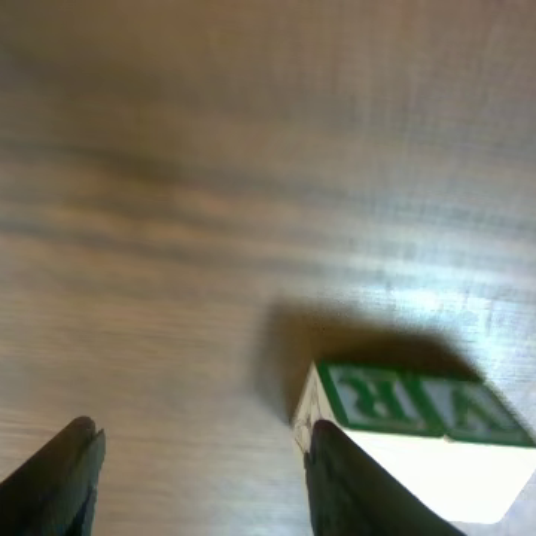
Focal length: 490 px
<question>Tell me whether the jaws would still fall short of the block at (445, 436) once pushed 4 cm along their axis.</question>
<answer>no</answer>
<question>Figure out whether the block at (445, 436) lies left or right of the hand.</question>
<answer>right</answer>
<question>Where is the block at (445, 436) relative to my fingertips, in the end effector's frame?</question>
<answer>right: 6.7 cm, down: 2.6 cm and forward: 2.9 cm</answer>
